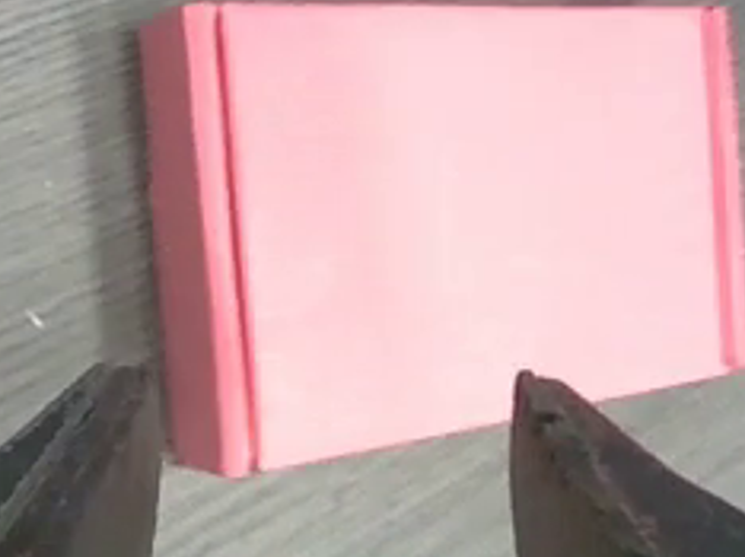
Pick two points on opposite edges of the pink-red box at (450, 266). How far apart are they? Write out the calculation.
Real span ≈ 7.9 cm
Edges: (433, 7), (462, 426)
Span in the image = √((462 − 433)² + (426 − 7)²) = 420 px
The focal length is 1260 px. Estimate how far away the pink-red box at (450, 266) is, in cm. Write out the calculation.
Depth = focal length × real span ÷ span in the image = 1260 × 7.9 ÷ 420 = 23.7 cm
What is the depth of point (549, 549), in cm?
11.9
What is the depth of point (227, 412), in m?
0.21
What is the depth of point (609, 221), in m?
0.26
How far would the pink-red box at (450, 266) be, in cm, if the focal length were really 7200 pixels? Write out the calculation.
Depth = focal length × real span ÷ span in the image = 7200 × 7.9 ÷ 420 = 135.4 cm
